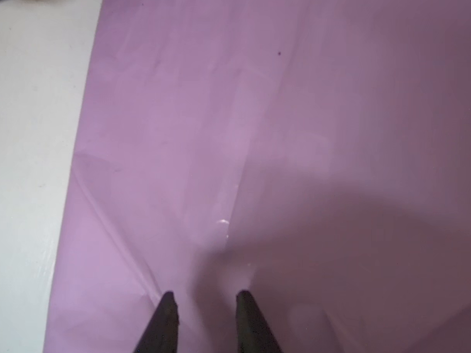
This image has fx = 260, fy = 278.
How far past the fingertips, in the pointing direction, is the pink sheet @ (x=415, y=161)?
Roughly 2.0 cm.
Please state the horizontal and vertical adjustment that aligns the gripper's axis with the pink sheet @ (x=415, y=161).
It's 7.6 cm right and 4.4 cm up.
